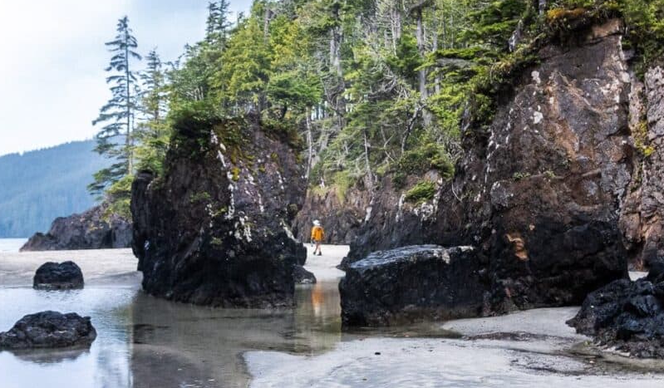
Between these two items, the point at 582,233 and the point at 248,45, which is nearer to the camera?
the point at 582,233

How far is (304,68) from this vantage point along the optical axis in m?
42.2

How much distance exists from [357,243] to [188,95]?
2188 cm

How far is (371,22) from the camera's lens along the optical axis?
152 ft

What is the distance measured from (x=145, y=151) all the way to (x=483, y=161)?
27150 mm

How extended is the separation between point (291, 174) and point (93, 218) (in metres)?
37.5

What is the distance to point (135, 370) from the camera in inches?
270

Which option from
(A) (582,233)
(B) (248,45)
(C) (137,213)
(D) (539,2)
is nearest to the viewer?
(A) (582,233)

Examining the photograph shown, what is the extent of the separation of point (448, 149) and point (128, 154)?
3301 cm

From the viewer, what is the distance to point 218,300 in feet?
45.0

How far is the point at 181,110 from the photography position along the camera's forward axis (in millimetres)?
14623

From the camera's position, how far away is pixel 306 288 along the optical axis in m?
17.6

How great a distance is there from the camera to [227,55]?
162 feet

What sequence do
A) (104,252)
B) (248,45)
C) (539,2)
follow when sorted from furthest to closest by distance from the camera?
(248,45) → (104,252) → (539,2)

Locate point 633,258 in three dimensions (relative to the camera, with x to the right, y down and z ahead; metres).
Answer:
(6.96, 1.50, 13.90)

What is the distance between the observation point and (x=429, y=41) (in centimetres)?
3775

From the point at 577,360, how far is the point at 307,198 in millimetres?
34726

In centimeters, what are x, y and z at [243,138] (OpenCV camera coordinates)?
(-229, -143, 1486)

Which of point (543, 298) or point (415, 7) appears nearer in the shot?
point (543, 298)

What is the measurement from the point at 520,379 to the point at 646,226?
31.0 ft

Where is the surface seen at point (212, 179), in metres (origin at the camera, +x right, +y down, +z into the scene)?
(-2.97, -0.37, 14.29)

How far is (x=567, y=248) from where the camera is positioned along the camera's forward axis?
10.2 metres
